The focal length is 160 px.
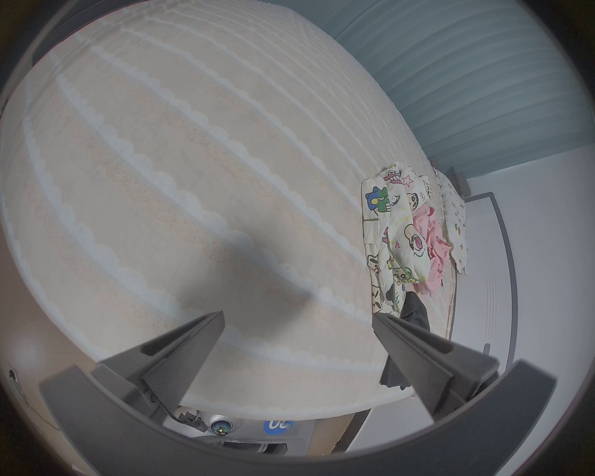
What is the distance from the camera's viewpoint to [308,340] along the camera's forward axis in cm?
16.1

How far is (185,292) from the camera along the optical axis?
107mm

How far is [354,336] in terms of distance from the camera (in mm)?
204

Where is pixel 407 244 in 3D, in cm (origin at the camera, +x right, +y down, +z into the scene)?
(17.3, 1.1, 22.0)

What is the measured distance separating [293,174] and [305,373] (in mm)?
235

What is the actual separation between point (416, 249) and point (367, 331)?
0.506 feet

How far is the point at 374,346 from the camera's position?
8.98 inches

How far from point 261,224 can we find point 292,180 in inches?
2.75

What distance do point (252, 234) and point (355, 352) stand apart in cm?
22.4

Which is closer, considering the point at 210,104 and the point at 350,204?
the point at 210,104

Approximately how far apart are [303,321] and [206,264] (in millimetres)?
114

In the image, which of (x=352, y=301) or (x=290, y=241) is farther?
(x=352, y=301)

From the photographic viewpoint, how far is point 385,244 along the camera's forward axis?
9.01 inches

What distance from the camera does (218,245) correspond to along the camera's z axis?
129 millimetres

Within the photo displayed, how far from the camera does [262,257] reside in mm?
150

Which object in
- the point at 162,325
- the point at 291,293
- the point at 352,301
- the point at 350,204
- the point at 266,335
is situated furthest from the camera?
the point at 350,204

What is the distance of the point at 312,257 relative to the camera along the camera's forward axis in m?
0.18

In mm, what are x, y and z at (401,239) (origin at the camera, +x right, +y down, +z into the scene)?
(167, 3, 228)

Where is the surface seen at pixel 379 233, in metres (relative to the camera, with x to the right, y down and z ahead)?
(0.126, -0.007, 0.228)

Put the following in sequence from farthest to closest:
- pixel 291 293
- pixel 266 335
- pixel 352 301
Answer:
pixel 352 301 > pixel 291 293 > pixel 266 335

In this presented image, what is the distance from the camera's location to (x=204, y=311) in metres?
0.11

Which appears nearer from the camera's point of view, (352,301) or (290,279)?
(290,279)

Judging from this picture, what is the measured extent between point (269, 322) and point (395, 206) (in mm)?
251
